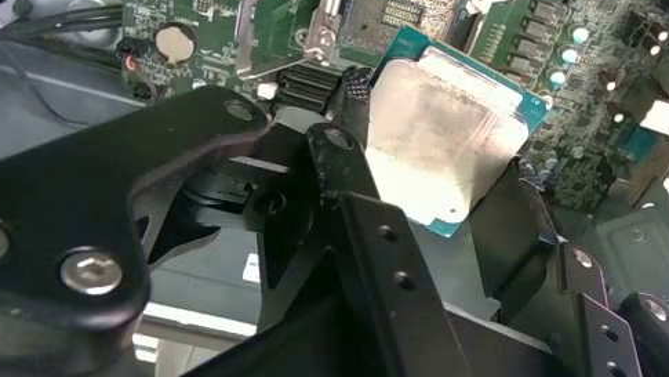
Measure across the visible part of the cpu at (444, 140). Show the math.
Physical span: about 4.2 cm
Edge pixels: (369, 97), (501, 173)
Apparent span = sqrt((501 - 369)^2 + (173 - 97)^2) = 152 px
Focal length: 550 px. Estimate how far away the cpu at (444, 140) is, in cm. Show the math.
Depth = focal length * physical span / apparent span = 550 * 4.2 / 152 = 15.2 cm
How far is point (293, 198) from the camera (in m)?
0.108
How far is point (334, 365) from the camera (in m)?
0.070
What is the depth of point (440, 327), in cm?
7.3
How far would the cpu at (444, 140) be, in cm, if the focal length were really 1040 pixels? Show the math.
Depth = focal length * physical span / apparent span = 1040 * 4.2 / 152 = 28.7 cm
